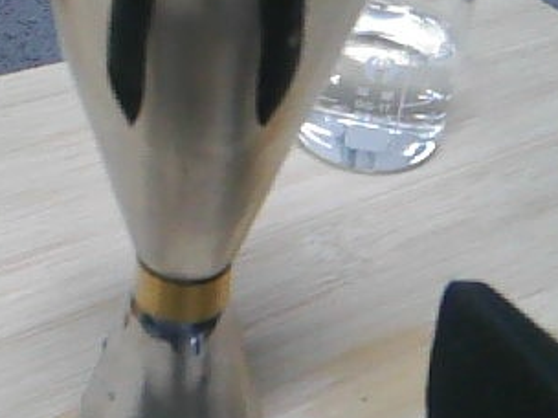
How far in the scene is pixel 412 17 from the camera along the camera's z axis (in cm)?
23.2

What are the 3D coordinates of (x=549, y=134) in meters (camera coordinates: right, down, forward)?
(0.079, -0.022, 0.274)

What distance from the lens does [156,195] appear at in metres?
0.113

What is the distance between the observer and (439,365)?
4.66 inches

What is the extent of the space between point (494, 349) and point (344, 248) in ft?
0.418

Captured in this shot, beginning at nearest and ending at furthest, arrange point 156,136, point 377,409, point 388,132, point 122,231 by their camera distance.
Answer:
point 156,136
point 377,409
point 122,231
point 388,132

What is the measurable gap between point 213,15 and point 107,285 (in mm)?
132

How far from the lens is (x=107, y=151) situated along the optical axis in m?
0.112

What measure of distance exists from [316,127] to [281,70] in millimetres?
154

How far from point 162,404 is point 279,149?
53mm

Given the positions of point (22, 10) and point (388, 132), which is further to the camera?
point (22, 10)

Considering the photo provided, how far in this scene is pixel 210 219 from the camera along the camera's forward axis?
0.117 metres

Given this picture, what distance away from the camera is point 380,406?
0.638 feet

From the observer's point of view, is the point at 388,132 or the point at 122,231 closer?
the point at 122,231

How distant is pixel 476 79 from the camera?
0.294 metres

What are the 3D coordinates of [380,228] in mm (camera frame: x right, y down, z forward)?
(25, 5, 235)

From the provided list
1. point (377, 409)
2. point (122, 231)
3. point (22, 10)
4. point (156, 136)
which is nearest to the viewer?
point (156, 136)

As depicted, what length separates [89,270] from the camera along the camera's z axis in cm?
21.2

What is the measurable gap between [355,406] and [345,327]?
21 mm

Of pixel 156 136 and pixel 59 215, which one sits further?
pixel 59 215

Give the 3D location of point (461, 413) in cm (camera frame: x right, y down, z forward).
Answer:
(2.1, 2.3, 11.1)

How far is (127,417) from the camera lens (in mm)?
150

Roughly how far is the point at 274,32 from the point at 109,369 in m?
0.079
